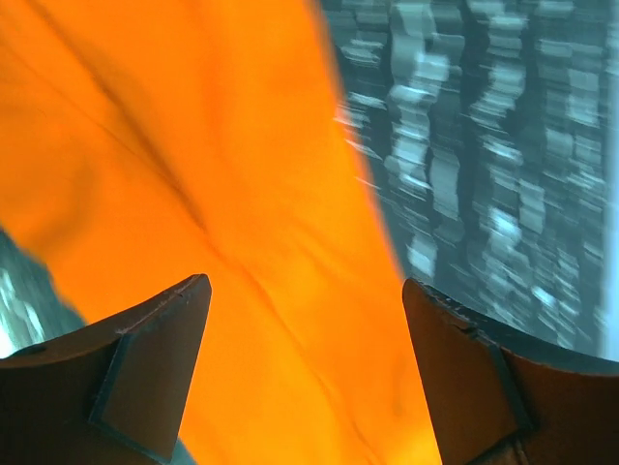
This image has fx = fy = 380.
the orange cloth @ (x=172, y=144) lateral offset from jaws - Left by 77mm.
